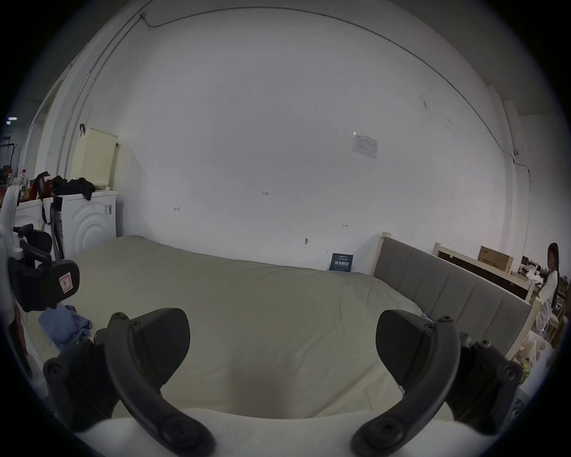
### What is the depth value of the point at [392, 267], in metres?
About 0.968 meters.

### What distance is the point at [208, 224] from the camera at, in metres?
About 1.106 meters.

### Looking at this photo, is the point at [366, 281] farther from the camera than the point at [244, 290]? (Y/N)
Y.

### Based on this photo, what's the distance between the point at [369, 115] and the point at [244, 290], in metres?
About 1.511 meters.

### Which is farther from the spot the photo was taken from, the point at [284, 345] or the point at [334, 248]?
The point at [334, 248].

